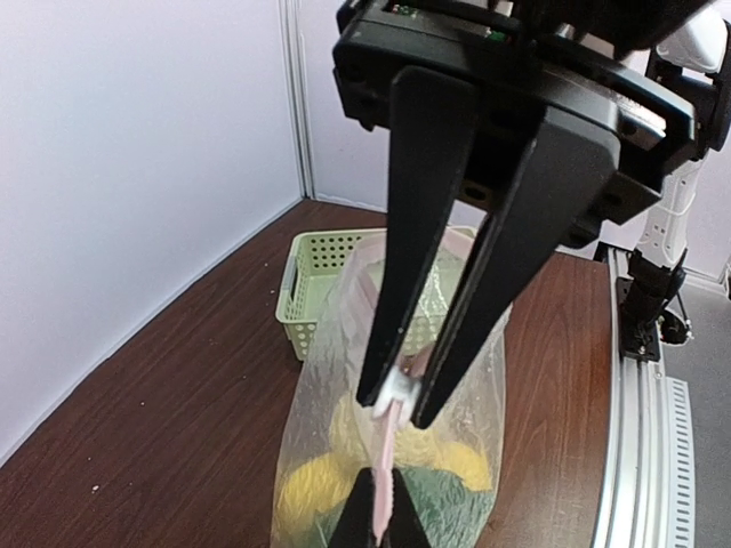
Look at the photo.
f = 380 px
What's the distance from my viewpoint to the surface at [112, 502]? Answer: ~32.8 cm
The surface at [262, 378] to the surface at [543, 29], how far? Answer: ~48.9 cm
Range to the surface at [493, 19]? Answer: ~7.7 cm
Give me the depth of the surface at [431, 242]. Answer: ~8.2 cm
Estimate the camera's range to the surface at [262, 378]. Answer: ~48.5 cm
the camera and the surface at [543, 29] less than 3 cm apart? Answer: no
